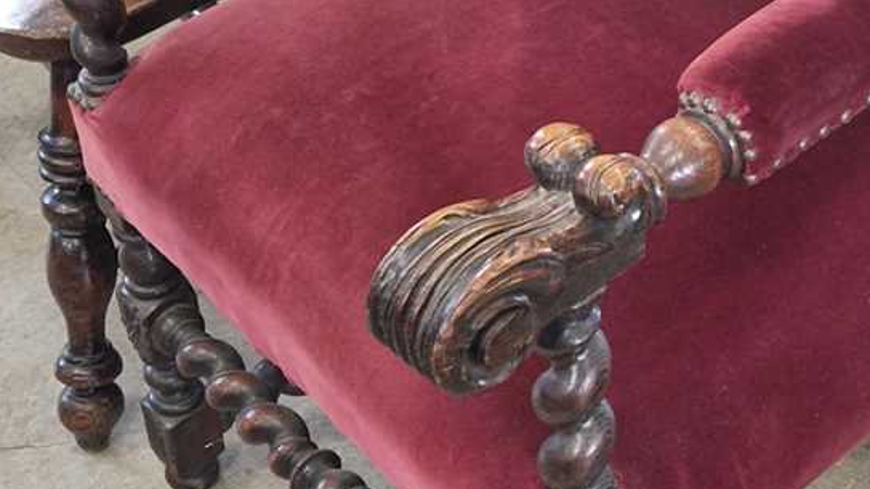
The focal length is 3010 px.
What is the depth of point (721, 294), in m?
1.917
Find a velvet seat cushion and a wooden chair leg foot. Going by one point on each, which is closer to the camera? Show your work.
Velvet seat cushion: at (705, 297), depth ≈ 191.3 cm
Wooden chair leg foot: at (77, 287), depth ≈ 239.3 cm
Compare the depths: 191.3 < 239.3
Closer: velvet seat cushion
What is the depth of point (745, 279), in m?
1.928
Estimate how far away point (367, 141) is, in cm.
201.2
